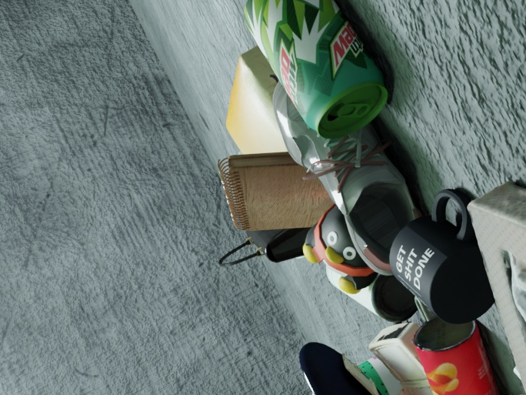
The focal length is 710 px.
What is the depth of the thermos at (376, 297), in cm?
94.8
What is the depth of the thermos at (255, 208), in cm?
122.9
